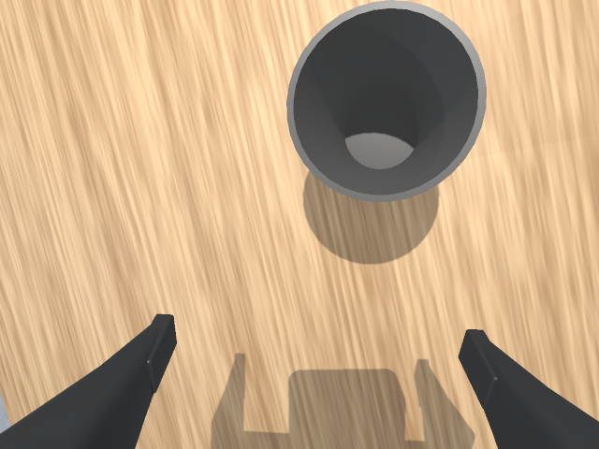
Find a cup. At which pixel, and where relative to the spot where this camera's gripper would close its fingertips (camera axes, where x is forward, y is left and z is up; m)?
(387, 101), offset (0.118, -0.052, 0.123)

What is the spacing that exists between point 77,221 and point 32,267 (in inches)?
2.61

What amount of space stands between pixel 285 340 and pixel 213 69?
0.212 metres

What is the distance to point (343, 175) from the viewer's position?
188mm

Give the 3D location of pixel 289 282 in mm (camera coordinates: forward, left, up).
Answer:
(290, 7, -44)

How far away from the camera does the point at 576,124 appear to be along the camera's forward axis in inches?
9.36

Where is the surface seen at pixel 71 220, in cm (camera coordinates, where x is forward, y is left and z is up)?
(32.4, 19.4, 0.4)

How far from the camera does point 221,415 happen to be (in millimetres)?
318

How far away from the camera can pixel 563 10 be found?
231 millimetres

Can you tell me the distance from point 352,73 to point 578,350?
234mm

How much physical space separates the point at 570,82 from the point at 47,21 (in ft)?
1.254

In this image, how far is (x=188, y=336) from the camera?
315 mm

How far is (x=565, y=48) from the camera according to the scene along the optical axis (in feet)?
0.766

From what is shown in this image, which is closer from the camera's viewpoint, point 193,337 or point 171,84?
point 171,84

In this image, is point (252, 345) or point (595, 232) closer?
point (595, 232)

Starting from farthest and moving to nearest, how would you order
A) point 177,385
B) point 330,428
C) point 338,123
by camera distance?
point 177,385 → point 330,428 → point 338,123

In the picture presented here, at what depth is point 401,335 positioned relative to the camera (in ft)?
0.912

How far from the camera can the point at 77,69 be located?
11.97 inches
